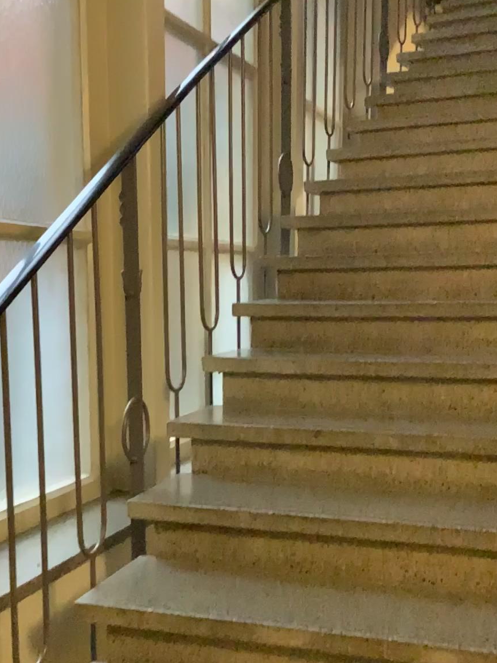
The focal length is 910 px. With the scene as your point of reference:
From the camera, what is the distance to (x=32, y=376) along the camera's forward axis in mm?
2023

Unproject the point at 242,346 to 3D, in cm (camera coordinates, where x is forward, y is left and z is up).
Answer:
(310, 2, -5)

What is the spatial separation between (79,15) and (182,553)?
179cm

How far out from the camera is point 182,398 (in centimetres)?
311

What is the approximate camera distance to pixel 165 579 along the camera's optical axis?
227cm

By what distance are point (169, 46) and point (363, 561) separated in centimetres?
238

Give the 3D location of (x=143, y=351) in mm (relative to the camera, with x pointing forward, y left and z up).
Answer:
(2765, 318, -60)

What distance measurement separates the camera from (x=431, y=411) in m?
2.65

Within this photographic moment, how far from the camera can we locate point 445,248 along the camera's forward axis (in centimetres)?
352

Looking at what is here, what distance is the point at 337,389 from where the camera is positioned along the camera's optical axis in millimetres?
2809

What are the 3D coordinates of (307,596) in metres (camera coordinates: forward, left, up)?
(2.14, -0.14, -0.63)

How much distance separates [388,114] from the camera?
15.5ft

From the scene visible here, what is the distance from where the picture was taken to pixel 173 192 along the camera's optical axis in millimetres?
3284

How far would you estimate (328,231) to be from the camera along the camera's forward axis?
381 centimetres

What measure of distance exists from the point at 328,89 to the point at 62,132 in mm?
1910

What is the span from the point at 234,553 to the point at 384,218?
1925 millimetres
